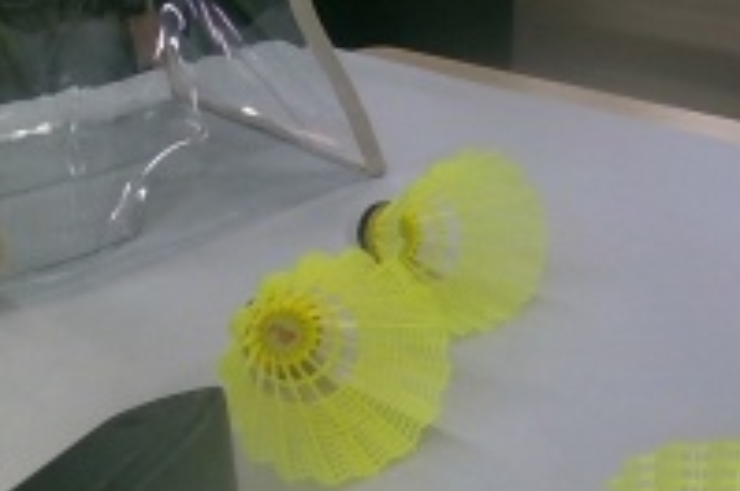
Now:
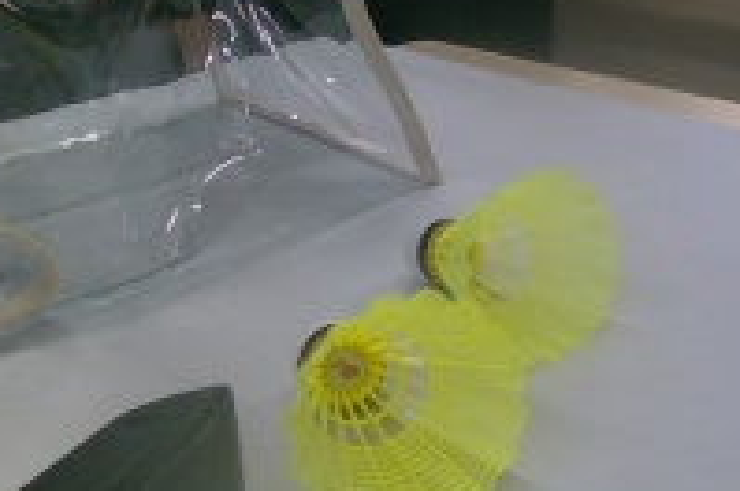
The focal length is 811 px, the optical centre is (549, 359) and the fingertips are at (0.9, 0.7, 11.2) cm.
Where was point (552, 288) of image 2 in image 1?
[485, 265]
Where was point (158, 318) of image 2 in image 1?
[104, 293]
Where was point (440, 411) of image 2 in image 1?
[371, 371]
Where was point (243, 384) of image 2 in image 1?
[189, 352]
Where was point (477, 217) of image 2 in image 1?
[412, 197]
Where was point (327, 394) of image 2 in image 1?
[264, 355]
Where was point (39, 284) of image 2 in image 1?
out of view
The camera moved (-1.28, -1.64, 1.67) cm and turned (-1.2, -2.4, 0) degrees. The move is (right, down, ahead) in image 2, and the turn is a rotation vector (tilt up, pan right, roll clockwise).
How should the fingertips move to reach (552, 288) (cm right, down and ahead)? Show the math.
Same point in image 1: (485, 265)
Lens distortion: small
Corrected for the turn = (485, 265) rotated by (1.2, 2.4, 0) degrees = (519, 248)
Disparity in y = 248 - 288 = -40 px
Pixels from centre = 248 - 359 = -111 px
Depth = (focal length * move down - pixels from centre * move ahead) / disparity = (811 * (-1.64) - (-111) * 1.67) / (-40) = (-1330.04 - (-185.37)) / (-40) = -1144.67 / (-40) = 28.6 cm
Right of the camera = (x - centre x) * depth / focal length = (552 - 549) * 28.6 / 811 = 0.1 cm
Down from the camera = (y - centre y) * depth / focal length = (288 - 359) * 28.6 / 811 = -2.5 cm
Offset = (right, down, depth) - fingertips = (0.1, -2.5, 28.6) - (0.9, 0.7, 11.2) = (-0.8, -3.2, 17.4) cm
Between the fingers? no
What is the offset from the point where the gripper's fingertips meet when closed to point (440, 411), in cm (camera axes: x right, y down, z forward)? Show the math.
Same point in image 1: (371, 371)
Lens distortion: small
Corrected for the turn = (371, 371) rotated by (1.2, 2.4, 0) degrees = (406, 354)
Disparity in y = 354 - 411 = -57 px
Pixels from centre = 354 - 359 = -5 px
Depth = (focal length * move down - pixels from centre * move ahead) / disparity = (811 * (-1.64) - (-5) * 1.67) / (-57) = (-1330.04 - (-8.35)) / (-57) = -1321.69 / (-57) = 23.2 cm
Right of the camera = (x - centre x) * depth / focal length = (440 - 549) * 23.2 / 811 = -3.1 cm
Down from the camera = (y - centre y) * depth / focal length = (411 - 359) * 23.2 / 811 = 1.5 cm
Offset = (right, down, depth) - fingertips = (-3.1, 1.5, 23.2) - (0.9, 0.7, 11.2) = (-4.0, 0.8, 12.0) cm
Between the fingers? no
